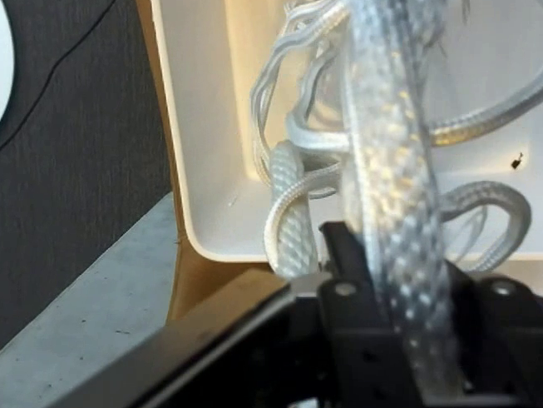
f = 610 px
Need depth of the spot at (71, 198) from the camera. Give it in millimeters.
1443 millimeters
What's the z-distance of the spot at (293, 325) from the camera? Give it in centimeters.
12.4 centimeters
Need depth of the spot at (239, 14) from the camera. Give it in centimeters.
55.6 centimeters
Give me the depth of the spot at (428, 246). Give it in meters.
0.136 meters
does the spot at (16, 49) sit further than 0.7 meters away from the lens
Yes
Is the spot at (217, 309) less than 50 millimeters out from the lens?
No
